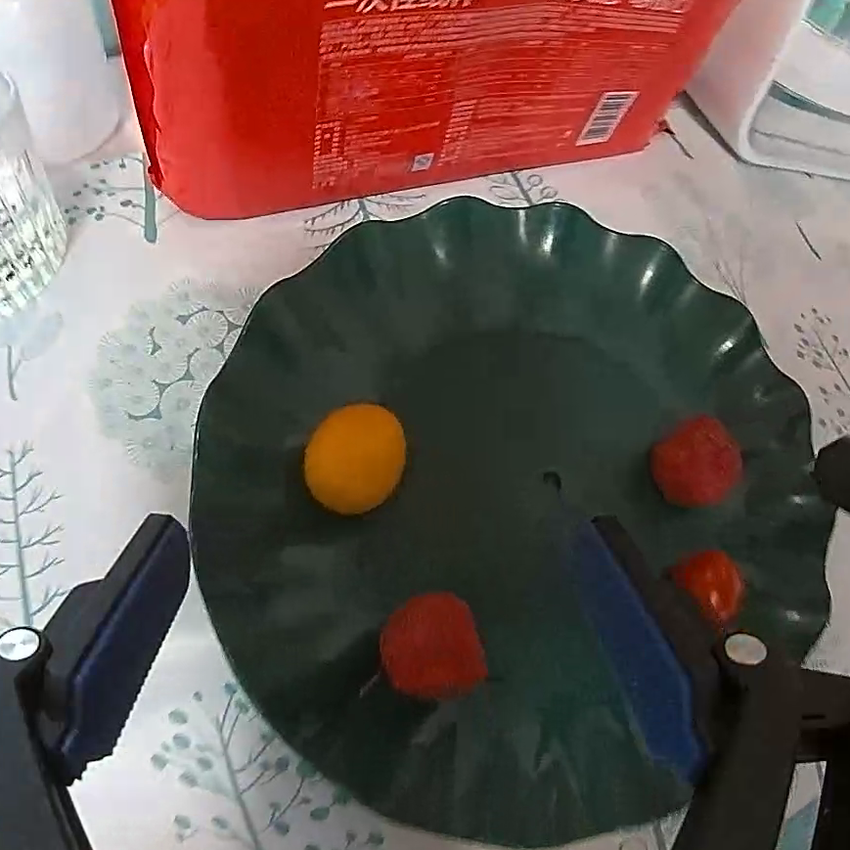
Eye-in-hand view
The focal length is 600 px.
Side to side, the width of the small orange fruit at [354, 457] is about 1.3 inches.
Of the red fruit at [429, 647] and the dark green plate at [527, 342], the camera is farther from the dark green plate.
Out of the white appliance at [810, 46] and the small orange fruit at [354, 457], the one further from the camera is the white appliance.
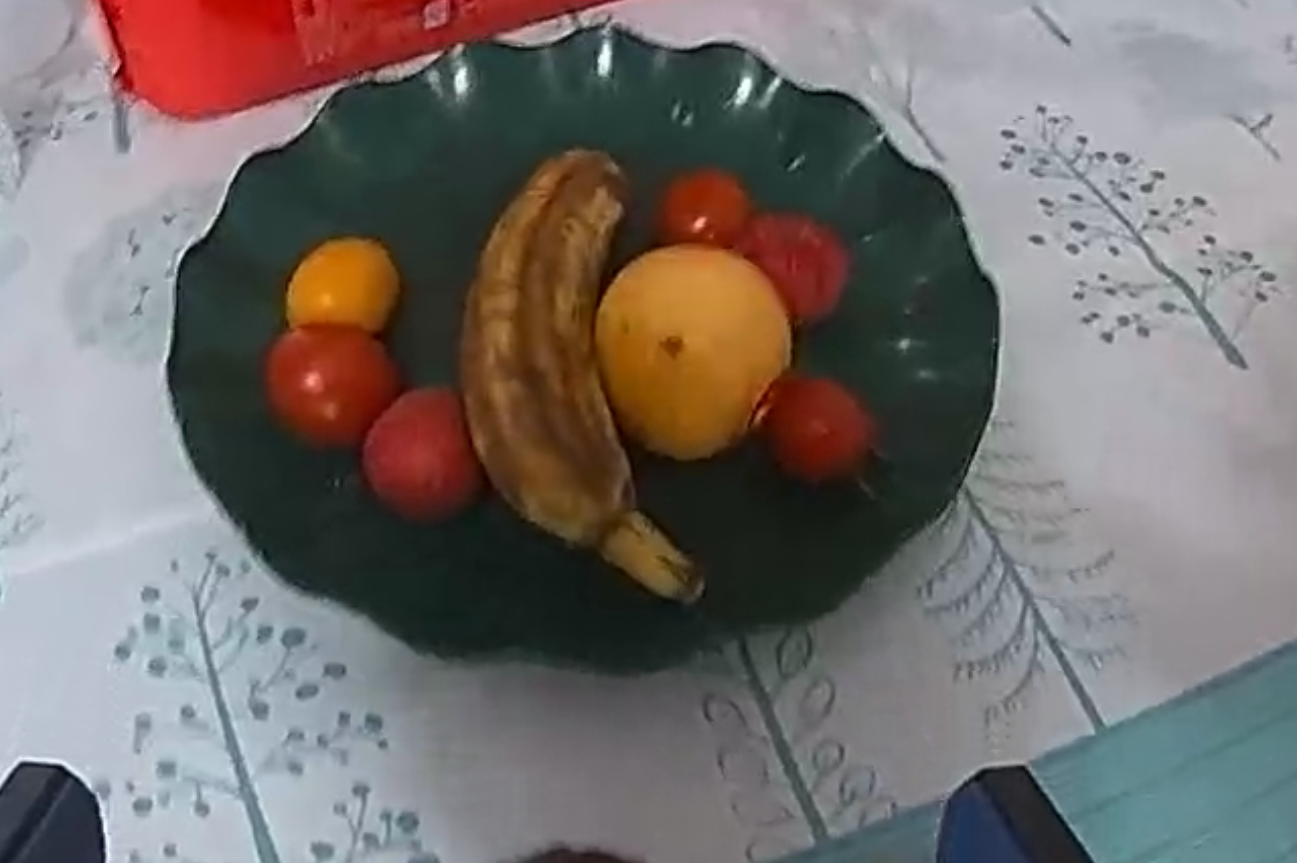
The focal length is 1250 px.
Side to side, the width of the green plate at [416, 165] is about 9.4 inches.
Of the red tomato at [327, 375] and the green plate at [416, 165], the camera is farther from the green plate.
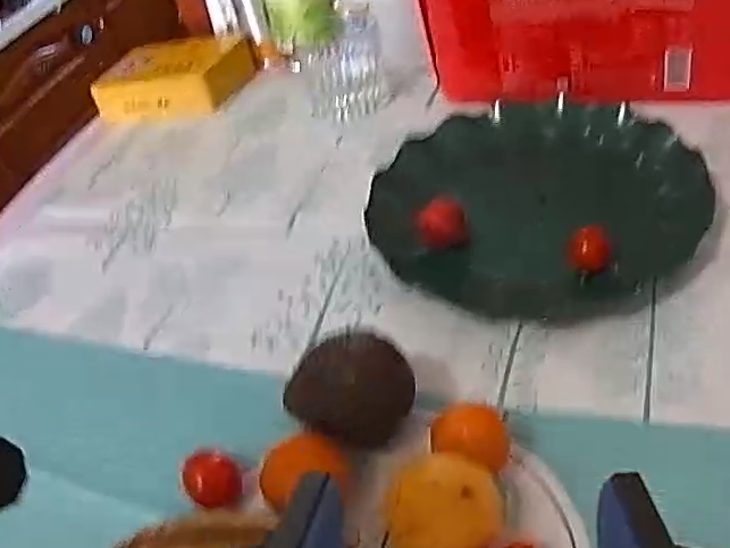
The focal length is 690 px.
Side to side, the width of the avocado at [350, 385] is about 2.4 inches.
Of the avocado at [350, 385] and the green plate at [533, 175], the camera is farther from the green plate.
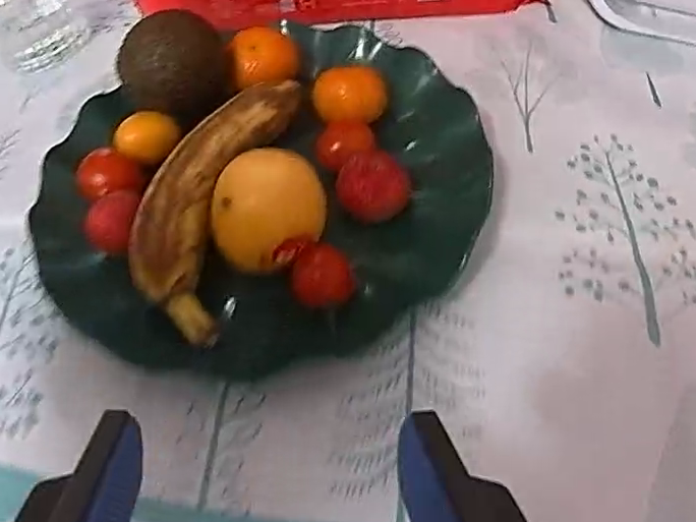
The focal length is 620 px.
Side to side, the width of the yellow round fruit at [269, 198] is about 2.1 inches.
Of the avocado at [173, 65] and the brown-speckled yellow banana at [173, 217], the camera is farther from the avocado.
